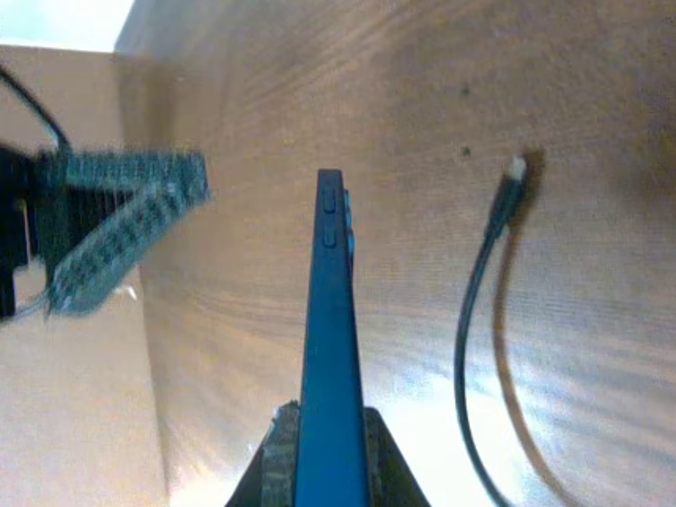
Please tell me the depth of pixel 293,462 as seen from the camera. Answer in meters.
Pixel 293,462 sits 0.074 m from the camera.
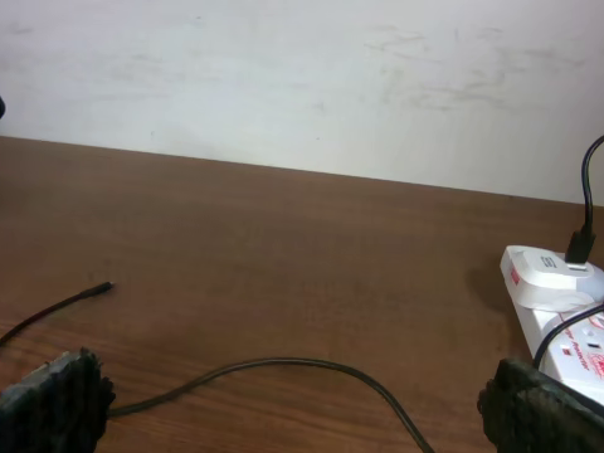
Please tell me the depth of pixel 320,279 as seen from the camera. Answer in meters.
Pixel 320,279 sits 0.400 m from the camera.
